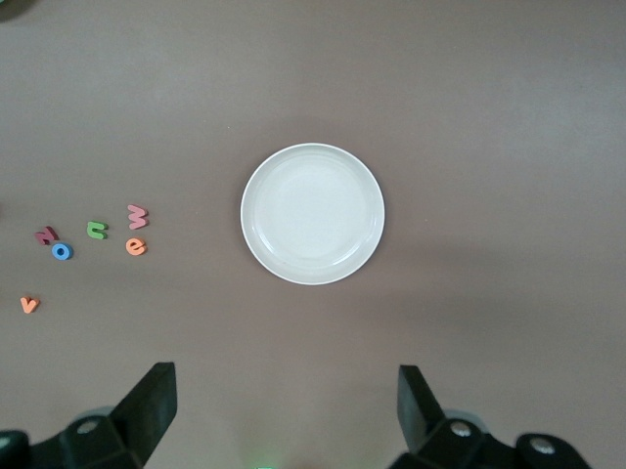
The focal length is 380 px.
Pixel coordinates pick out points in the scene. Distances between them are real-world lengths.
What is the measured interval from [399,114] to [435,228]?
0.555 feet

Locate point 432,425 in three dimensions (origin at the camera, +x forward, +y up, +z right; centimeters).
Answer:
(11.2, -5.7, 3.5)

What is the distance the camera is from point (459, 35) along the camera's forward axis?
1.608 ft

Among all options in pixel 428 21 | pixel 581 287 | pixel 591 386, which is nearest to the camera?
pixel 428 21

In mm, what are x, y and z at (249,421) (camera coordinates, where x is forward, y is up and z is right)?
(629, -310, -110)

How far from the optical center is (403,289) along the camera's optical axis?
1.877ft

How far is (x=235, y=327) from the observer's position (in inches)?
23.19

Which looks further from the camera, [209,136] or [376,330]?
[376,330]

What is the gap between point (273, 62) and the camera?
499 mm

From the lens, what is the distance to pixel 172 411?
0.149 meters

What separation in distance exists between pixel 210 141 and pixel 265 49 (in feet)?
0.466

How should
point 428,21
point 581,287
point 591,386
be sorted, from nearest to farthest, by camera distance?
point 428,21
point 581,287
point 591,386

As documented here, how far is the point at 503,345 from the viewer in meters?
0.592

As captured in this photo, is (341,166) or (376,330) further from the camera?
(376,330)

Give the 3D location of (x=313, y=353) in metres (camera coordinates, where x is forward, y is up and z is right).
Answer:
(0.598, -0.185, -0.003)

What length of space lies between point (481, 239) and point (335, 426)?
0.385 m

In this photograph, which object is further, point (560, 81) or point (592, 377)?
point (592, 377)

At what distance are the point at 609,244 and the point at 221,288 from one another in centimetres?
58.2

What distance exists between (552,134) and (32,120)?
71.8 centimetres

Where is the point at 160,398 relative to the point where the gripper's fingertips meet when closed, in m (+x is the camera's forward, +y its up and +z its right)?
(-0.029, 0.002, -0.045)

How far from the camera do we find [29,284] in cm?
57.5

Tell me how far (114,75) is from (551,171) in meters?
0.616

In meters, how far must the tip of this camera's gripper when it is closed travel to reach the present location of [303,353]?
0.452

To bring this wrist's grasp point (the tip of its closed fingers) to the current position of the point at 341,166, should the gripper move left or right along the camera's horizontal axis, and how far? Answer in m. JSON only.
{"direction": "right", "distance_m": 0.047}

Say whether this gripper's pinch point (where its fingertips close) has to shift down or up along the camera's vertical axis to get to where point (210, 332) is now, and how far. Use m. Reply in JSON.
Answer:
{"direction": "down", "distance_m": 0.092}

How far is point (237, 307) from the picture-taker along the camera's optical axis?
0.581 metres

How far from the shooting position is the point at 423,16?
0.485 metres
